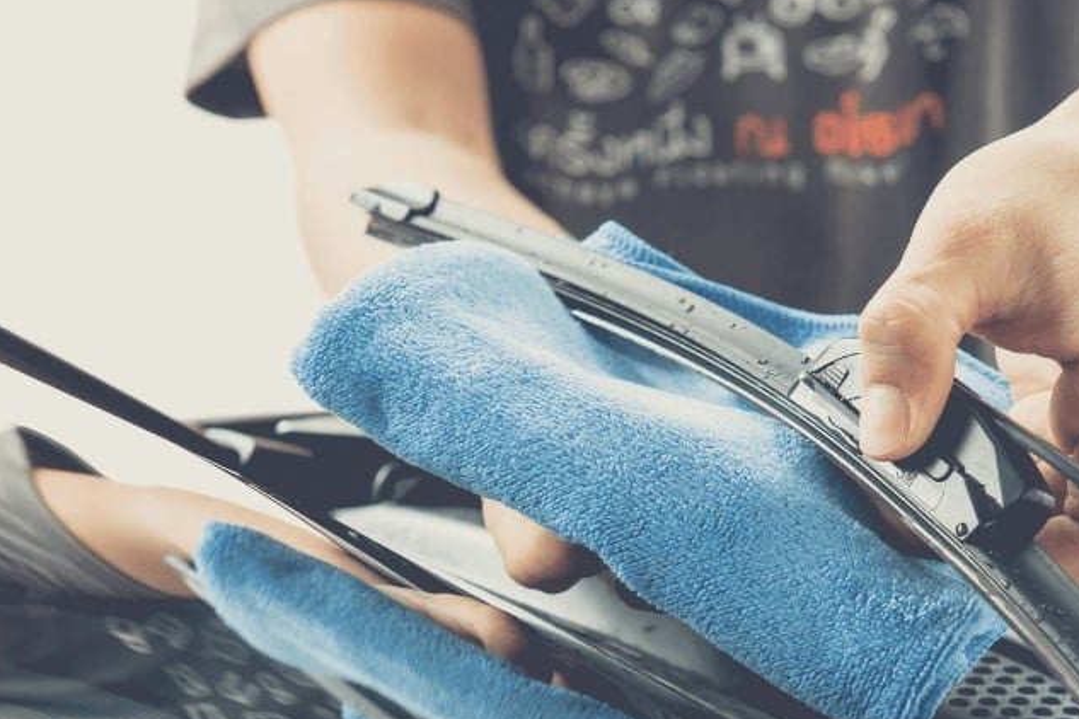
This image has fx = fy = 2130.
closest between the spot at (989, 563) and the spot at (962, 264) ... The spot at (989, 563)
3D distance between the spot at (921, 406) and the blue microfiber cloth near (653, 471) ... 9.3 centimetres
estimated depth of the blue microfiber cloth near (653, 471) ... 72.6 centimetres
